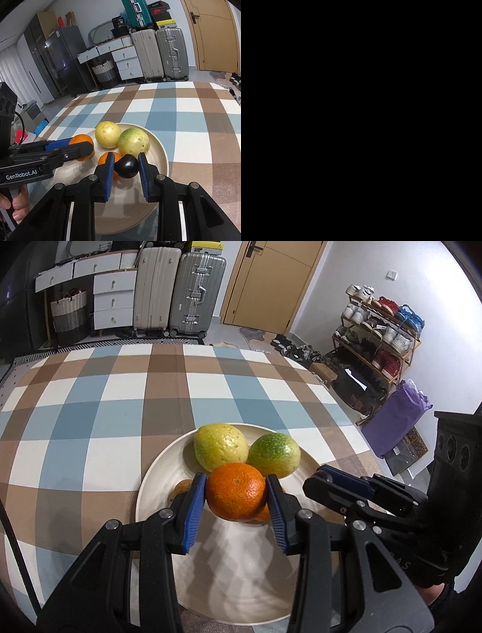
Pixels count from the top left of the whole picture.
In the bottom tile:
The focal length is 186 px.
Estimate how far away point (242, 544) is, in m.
0.14
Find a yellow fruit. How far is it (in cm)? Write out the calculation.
Location: (219, 446)
Endpoints: (194, 452), (244, 438)
Apparent size = sqrt((244 - 194)^2 + (452 - 438)^2) = 52 px
True size ≈ 4.6 cm
Depth = focal length * true size / apparent size = 186 * 4.6 / 52 = 16.5 cm
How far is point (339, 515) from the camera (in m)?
0.16
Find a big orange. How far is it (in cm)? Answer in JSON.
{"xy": [237, 491], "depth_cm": 10.5}
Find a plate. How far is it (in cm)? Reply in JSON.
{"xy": [156, 482], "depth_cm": 14.2}
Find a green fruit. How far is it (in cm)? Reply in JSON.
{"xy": [275, 453], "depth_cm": 16.6}
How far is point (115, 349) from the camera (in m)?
0.29
